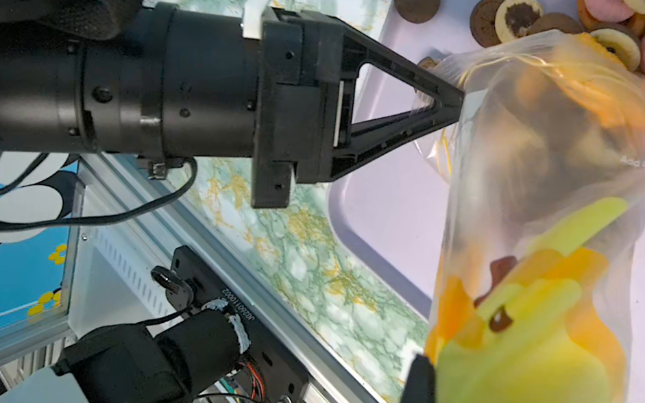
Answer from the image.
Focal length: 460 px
Question: Which one is more distant from the lens: the spot at pixel [162, 284] or the spot at pixel [216, 44]?
Answer: The spot at pixel [162, 284].

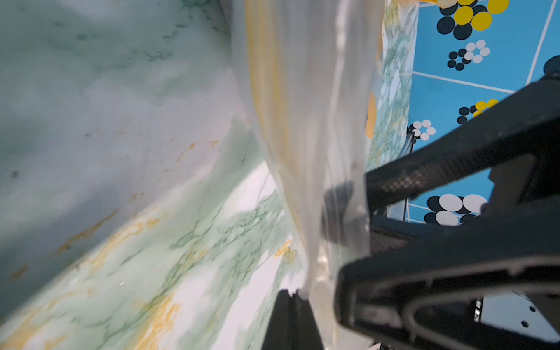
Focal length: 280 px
Question: Which one is more distant from the lens: the spot at pixel [67, 262] or the spot at pixel [195, 311]?
Answer: The spot at pixel [195, 311].

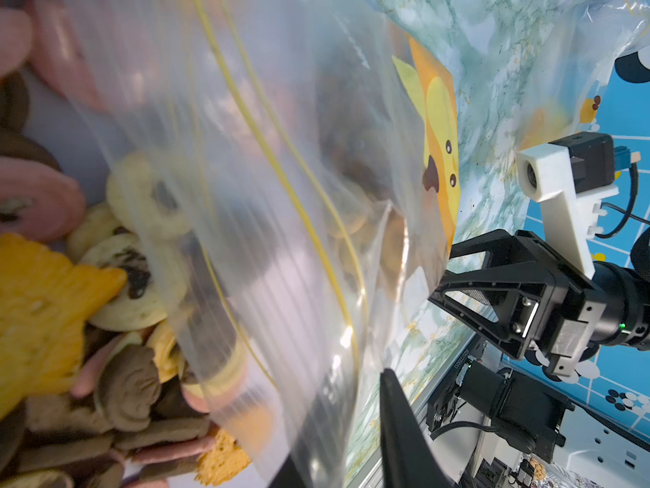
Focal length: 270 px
Question: Which one is more distant from the lens: the spot at pixel [477, 55] or the spot at pixel [400, 392]?
Answer: The spot at pixel [477, 55].

